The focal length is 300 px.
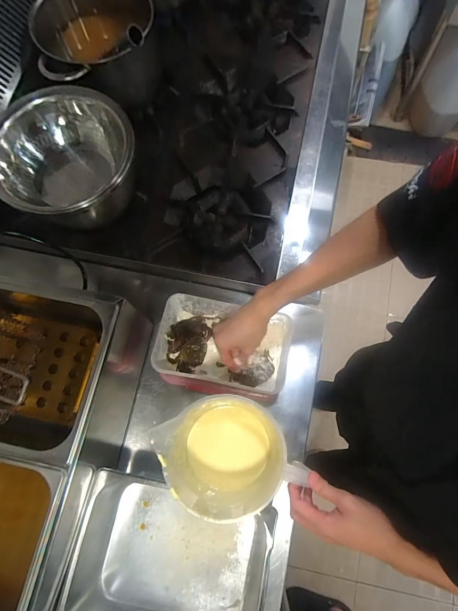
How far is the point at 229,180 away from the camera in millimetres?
745

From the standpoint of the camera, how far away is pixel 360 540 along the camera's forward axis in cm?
31.1

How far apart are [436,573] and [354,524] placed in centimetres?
9.0

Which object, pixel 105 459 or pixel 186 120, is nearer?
pixel 105 459

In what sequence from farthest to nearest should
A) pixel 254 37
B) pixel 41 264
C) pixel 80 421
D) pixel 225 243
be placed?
pixel 254 37 → pixel 41 264 → pixel 225 243 → pixel 80 421

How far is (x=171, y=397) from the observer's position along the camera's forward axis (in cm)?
61.2

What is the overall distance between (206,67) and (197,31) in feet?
0.237

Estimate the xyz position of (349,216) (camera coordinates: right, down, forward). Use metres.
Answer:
(0.663, -0.449, 1.675)

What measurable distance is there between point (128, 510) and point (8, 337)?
16.09 inches

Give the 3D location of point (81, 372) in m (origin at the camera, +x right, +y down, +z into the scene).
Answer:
(-0.291, 0.143, 0.595)

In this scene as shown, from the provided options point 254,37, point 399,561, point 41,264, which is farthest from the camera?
point 254,37

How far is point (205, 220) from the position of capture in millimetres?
719

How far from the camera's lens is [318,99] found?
808 millimetres

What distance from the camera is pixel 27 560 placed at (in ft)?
1.782

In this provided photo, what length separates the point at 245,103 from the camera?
82.1cm

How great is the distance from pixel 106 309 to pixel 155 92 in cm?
61.2

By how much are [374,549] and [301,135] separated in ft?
2.693

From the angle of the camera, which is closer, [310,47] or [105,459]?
[105,459]

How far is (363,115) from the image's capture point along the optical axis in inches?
53.80

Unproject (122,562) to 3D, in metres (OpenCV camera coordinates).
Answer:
(-0.201, 0.490, 0.499)

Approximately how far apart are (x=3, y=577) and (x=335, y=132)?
1176mm

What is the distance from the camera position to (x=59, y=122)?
2.231 ft
